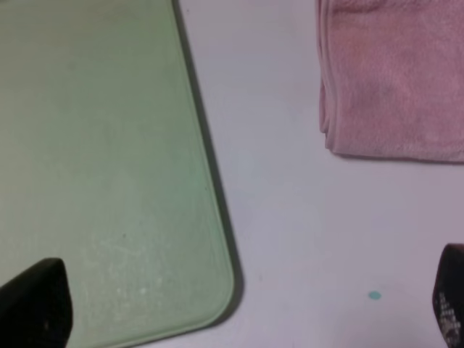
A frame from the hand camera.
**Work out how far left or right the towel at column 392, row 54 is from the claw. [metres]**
right by 0.120 m

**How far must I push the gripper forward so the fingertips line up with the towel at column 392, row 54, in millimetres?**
about 252 mm

